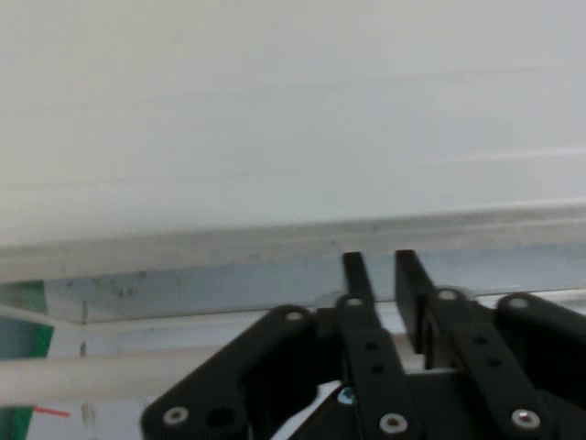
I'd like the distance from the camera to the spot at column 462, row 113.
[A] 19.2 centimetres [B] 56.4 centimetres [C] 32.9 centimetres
[A] 19.2 centimetres
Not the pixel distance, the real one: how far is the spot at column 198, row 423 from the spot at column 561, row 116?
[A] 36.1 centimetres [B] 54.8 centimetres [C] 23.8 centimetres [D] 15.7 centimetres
[D] 15.7 centimetres
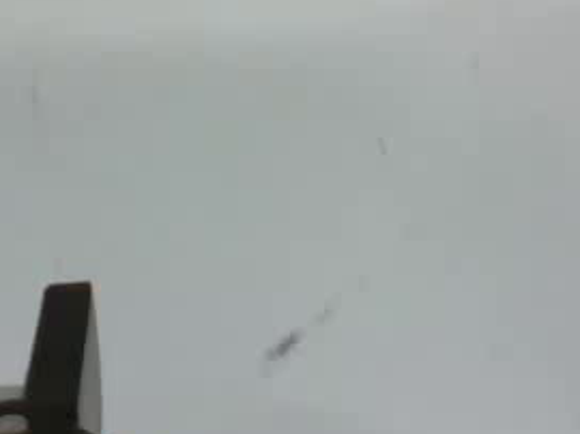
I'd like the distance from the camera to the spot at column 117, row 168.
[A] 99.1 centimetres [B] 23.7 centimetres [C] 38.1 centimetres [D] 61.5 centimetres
[D] 61.5 centimetres
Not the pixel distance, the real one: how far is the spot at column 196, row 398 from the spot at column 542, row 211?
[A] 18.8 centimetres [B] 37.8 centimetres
[A] 18.8 centimetres
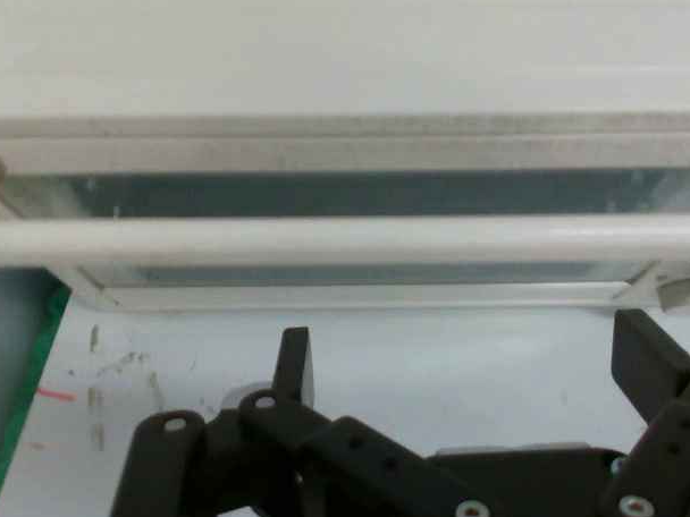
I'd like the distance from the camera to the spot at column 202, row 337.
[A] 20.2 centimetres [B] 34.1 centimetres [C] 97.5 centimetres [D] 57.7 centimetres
[D] 57.7 centimetres
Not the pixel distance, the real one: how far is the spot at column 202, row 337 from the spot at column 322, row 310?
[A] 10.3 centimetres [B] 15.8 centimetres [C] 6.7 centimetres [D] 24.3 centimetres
[A] 10.3 centimetres
